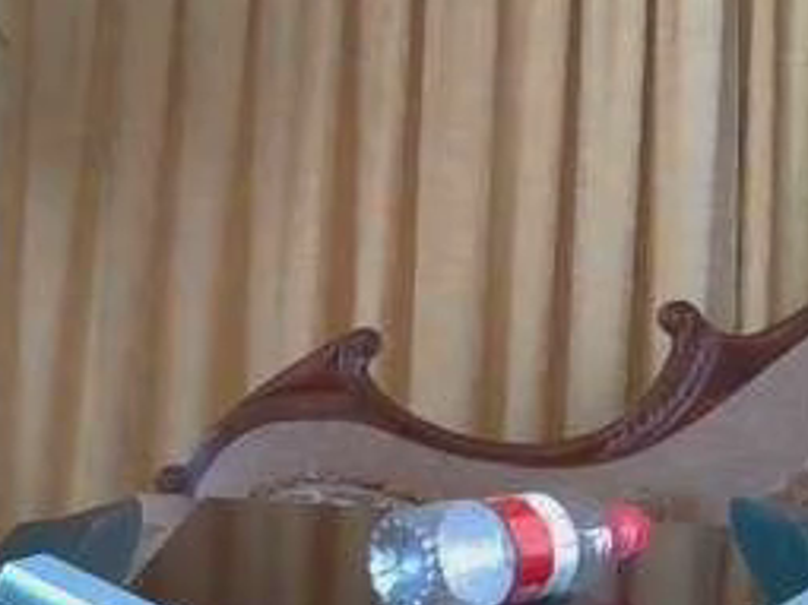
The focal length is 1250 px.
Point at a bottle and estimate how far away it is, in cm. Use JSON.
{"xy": [473, 552], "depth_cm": 69.1}
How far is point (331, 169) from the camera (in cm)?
268.4
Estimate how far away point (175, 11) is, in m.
2.692
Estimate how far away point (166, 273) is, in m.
2.690
